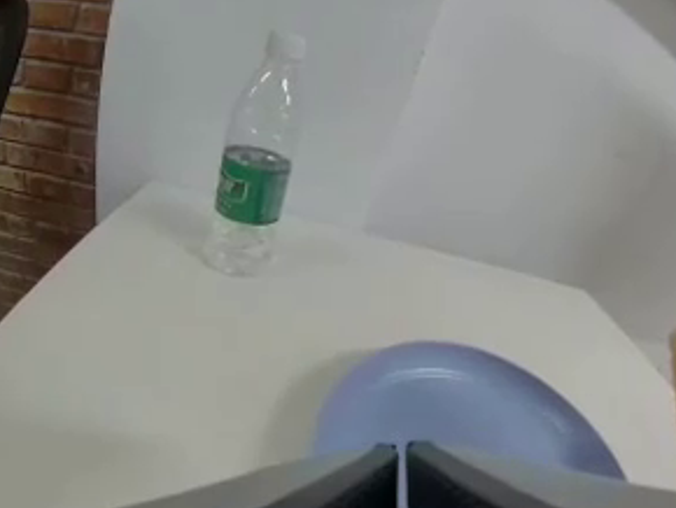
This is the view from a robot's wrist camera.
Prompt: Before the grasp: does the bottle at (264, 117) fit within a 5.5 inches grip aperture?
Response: Yes.

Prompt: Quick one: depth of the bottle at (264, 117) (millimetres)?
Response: 267 millimetres.

